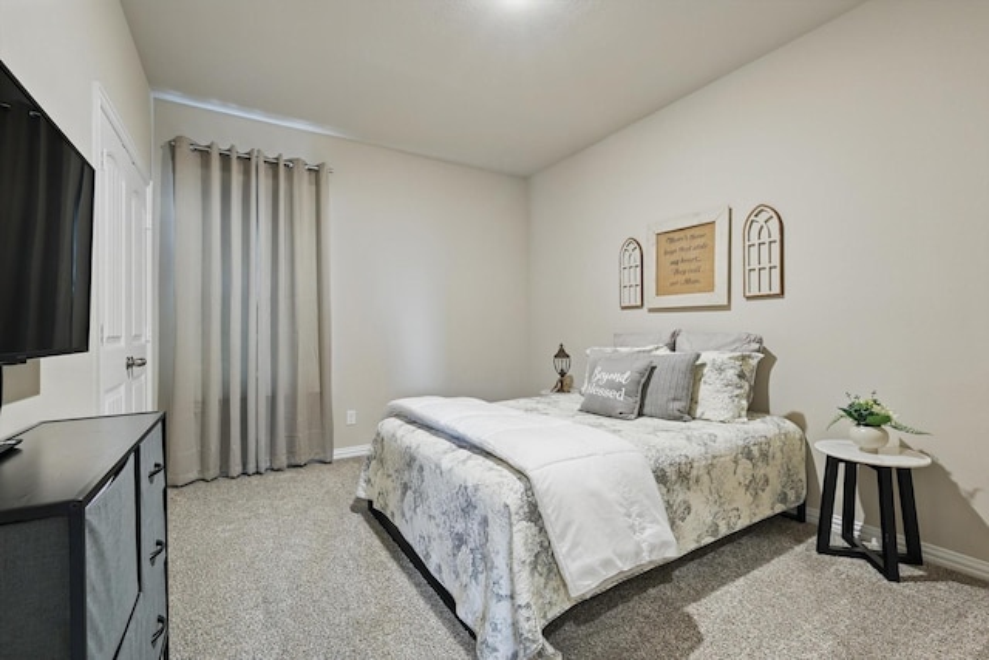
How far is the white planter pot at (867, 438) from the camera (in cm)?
206.2
